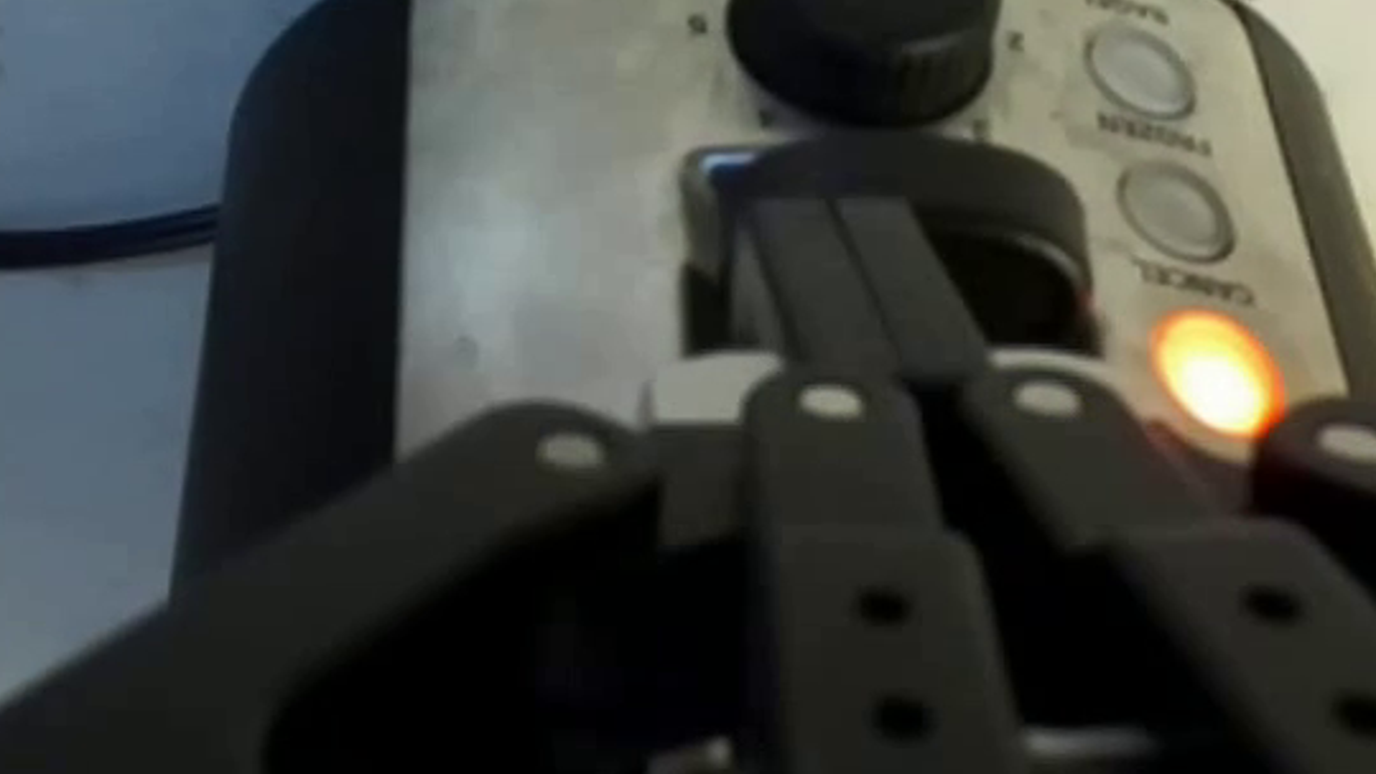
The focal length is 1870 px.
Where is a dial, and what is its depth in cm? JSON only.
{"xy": [867, 3], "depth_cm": 19.2}
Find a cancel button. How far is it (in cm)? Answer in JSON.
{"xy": [1216, 375], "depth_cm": 18.4}
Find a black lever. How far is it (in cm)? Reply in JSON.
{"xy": [1020, 194], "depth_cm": 19.0}
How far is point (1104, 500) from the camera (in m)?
0.12
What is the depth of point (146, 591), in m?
0.39
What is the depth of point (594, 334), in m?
0.18
